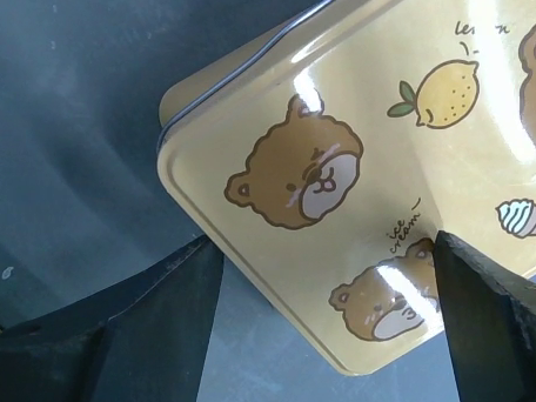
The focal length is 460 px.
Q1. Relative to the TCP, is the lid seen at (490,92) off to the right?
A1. Yep

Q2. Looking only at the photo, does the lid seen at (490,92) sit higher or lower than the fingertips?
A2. Higher

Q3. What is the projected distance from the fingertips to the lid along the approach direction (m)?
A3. 0.022 metres

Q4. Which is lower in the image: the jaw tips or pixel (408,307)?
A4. Pixel (408,307)

